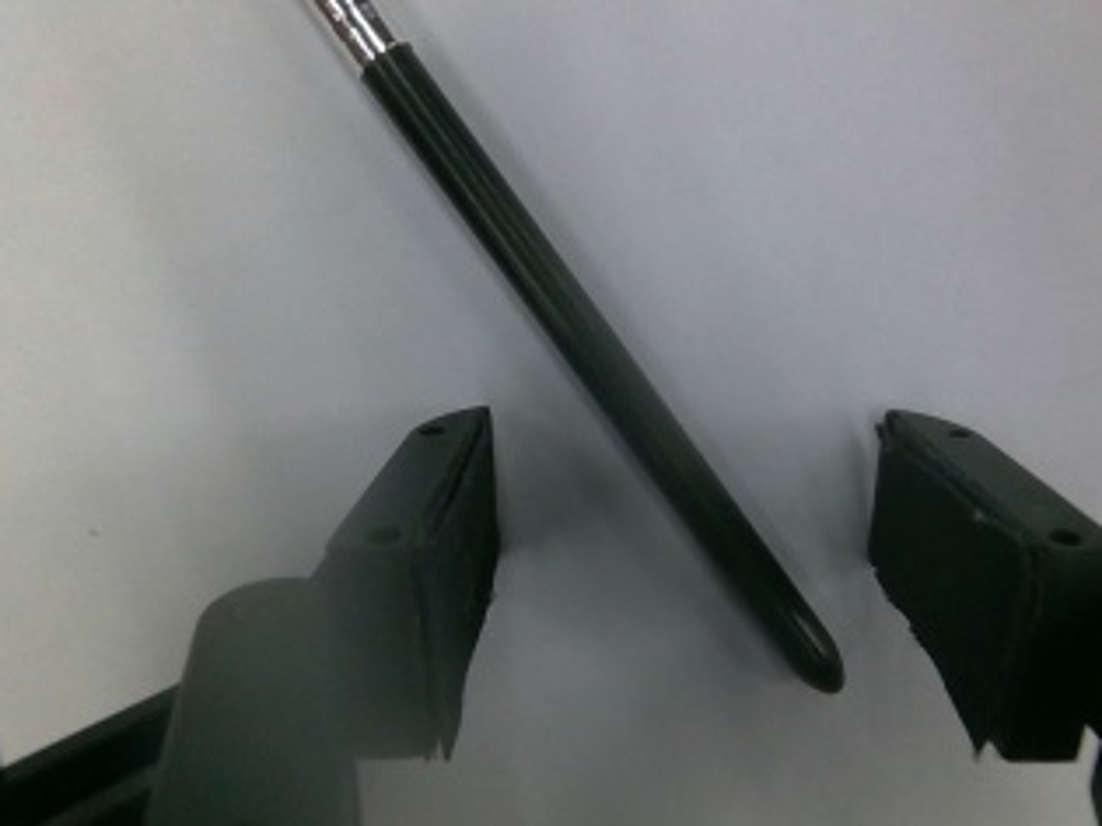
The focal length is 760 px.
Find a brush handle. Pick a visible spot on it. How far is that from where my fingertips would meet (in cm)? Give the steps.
Where the fingertips would meet: pixel (678, 463), depth: about 11.2 cm
Brush handle: pixel (393, 75), depth: about 9.5 cm
Ahead = object depth - fingertip depth = 9.5 - 11.2 = -1.7 cm
Right of the fingertips: about -3.7 cm
Down from the fingertips: about -5.0 cm
Distance = sqrt(ahead^2 + right^2 + down^2) = sqrt((-1.7)^2 + (-3.7)^2 + (-5.0)^2) = 6.4 cm
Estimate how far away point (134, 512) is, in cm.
10.9
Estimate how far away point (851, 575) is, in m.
0.110
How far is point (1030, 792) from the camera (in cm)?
11.4
